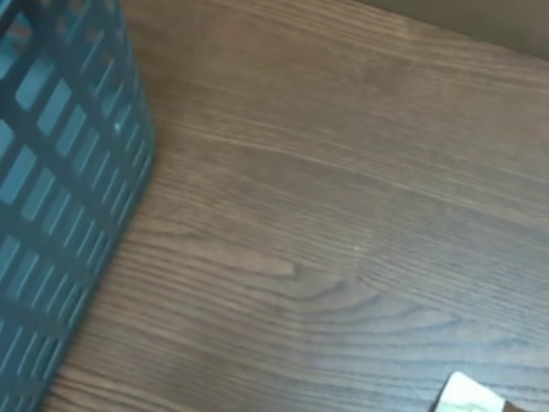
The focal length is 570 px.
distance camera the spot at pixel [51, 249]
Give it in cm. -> approx. 32.4 centimetres
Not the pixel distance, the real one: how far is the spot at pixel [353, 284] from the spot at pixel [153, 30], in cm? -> approx. 28.3 centimetres
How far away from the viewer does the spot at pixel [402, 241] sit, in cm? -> approx. 44.0 centimetres
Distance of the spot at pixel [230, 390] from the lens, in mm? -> approx. 407 millimetres
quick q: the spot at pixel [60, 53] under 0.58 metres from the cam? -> yes
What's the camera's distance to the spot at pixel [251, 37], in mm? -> approx. 518 millimetres
